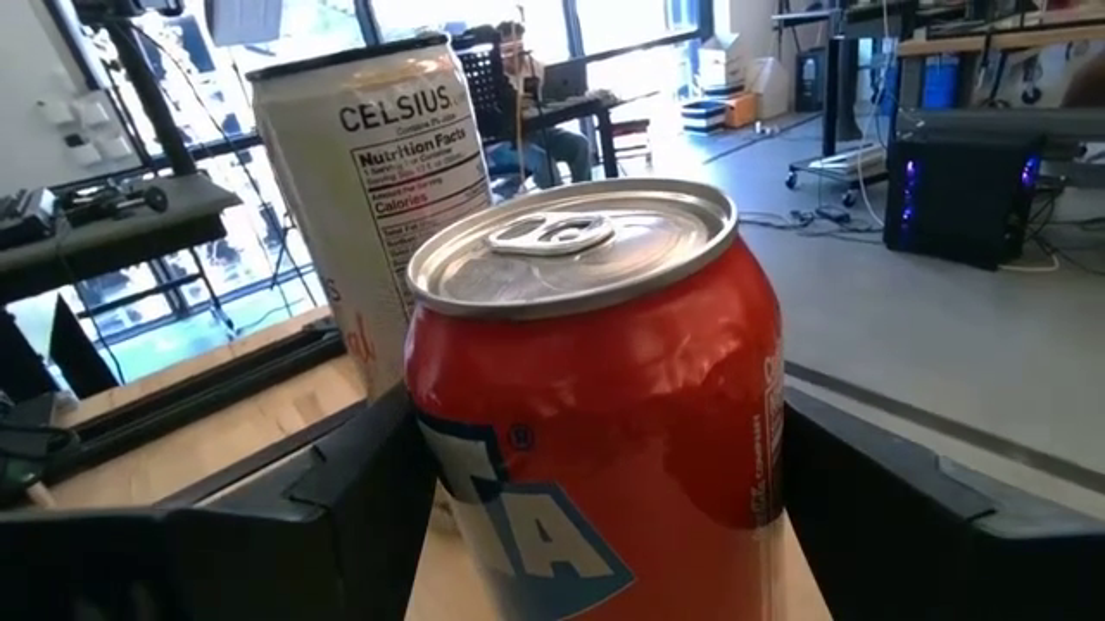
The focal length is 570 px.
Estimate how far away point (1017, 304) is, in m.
2.09
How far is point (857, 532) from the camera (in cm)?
8.0
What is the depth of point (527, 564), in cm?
8.7
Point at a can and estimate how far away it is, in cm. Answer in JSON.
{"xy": [596, 333], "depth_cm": 7.4}
